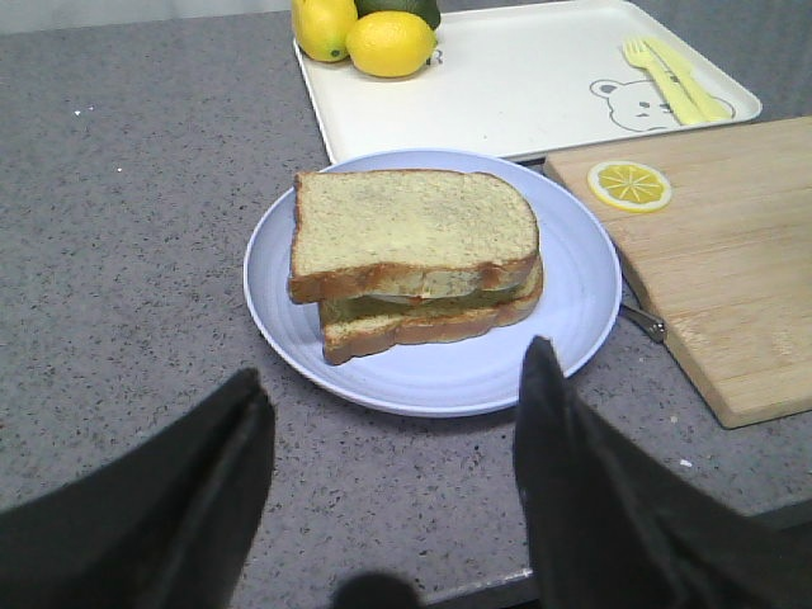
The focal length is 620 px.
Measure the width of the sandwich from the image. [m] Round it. Roughly 0.14 m
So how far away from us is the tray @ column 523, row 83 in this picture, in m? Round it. Roughly 0.59 m
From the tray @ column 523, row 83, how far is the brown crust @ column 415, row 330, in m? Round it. Roughly 0.33 m
